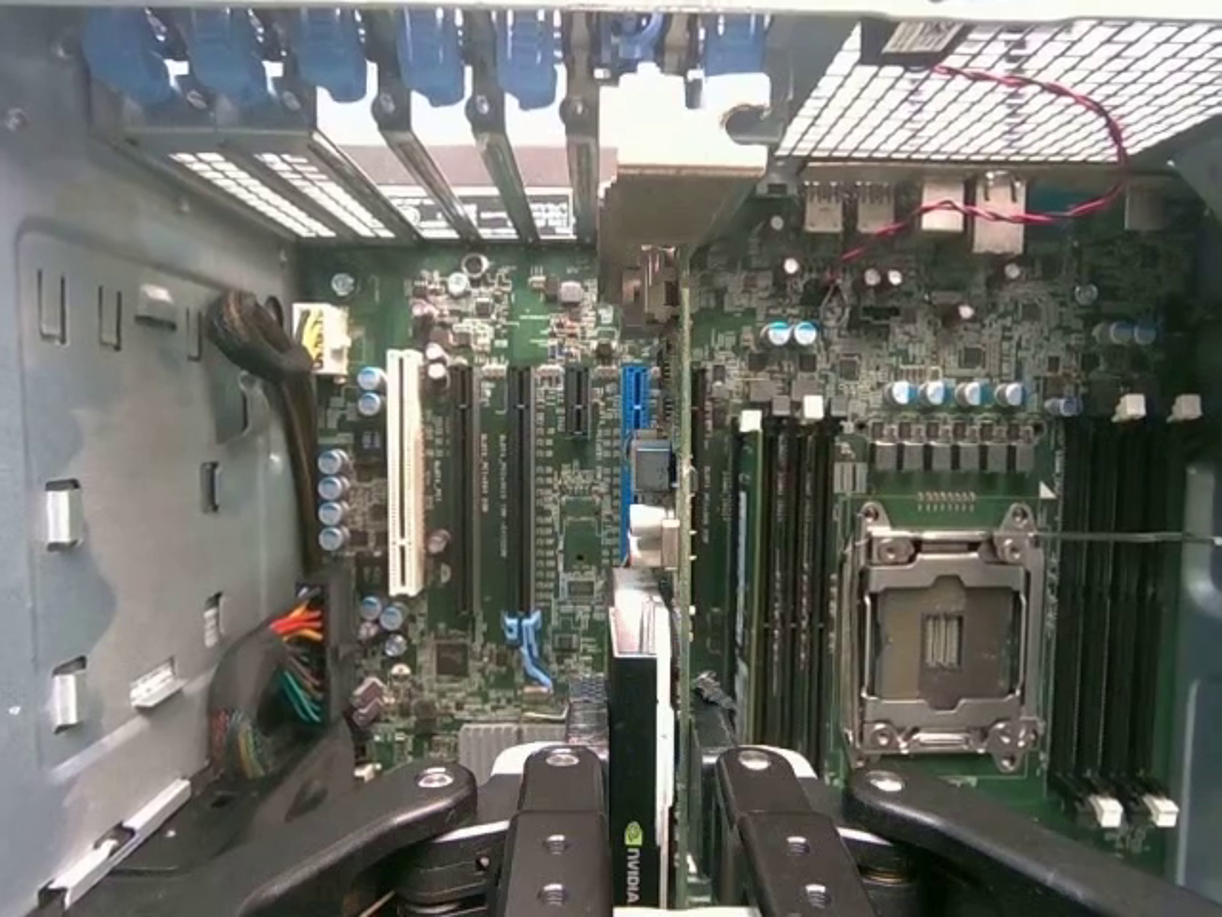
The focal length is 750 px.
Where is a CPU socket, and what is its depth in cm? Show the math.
Position in the image: (940, 602)
Edge pixels: (940, 750), (943, 529)
Size in the image = √((943 − 940)² + (750 − 529)²) = 221 px
Physical size ≈ 8.3 cm
Distance = focal length × physical size / size in the image = 750 × 8.3 / 221 = 28.2 cm
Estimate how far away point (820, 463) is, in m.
0.27
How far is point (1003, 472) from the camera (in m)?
0.28
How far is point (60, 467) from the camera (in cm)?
15.4
